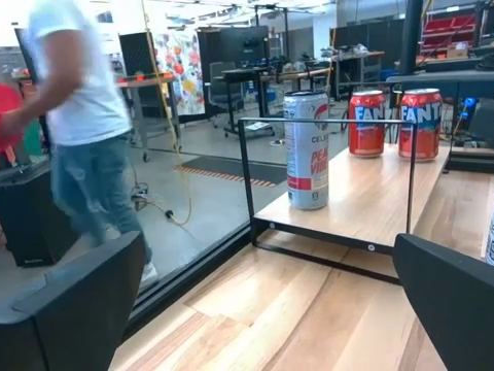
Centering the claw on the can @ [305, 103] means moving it 68mm right and 14mm up.
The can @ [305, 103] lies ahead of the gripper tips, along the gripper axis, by 326mm.
